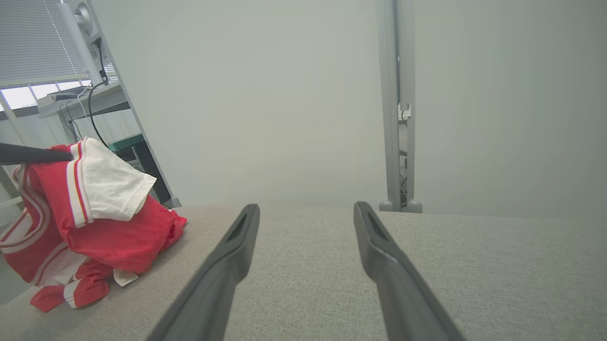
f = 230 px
Point (150,144) has a depth from the camera of 0.925 metres.
distance from point (304,90) to point (440,45) is roughly 0.314 metres
Weighing point (148,121) against point (247,301) for camera distance, the nearer is point (247,301).
